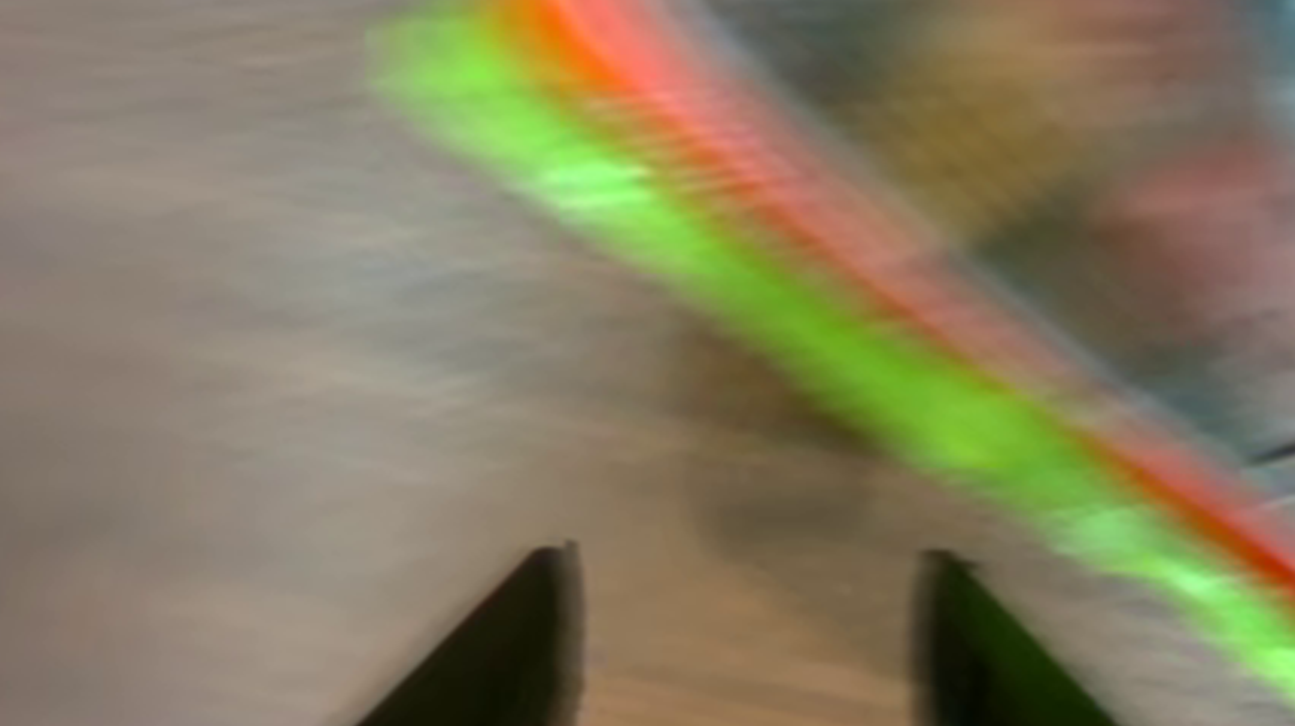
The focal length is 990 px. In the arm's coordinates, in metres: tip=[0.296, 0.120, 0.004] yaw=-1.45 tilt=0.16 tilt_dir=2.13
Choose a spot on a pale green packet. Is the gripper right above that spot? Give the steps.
Pale green packet: pixel (968, 429)
Going straight down, the gripper lands at: (764, 485)
Offset right in the picture ≈ 0.021 m
Offset up in the picture ≈ 0.010 m
Picture right, in the arm's axes = (cos(yaw), sin(yaw)) = (cos(-1.45), sin(-1.45)) = (0.121, -0.993)
Picture up, in the arm's axes = (-sin(yaw), cos(yaw)) = (0.993, 0.121)
Move = offset right * picture right + offset up * picture up = 0.021 * (0.121, -0.993) + 0.010 * (0.993, 0.121) = (0.012, -0.020) m
Goal = tip + move = (0.296, 0.120) + (0.012, -0.020) = (0.308, 0.100) m
Distance to move = sqrt(0.012^2 + (-0.020)^2) = 0.023 m
Lined up (within 0.02 m)? 0.023 >= 0.02, so no
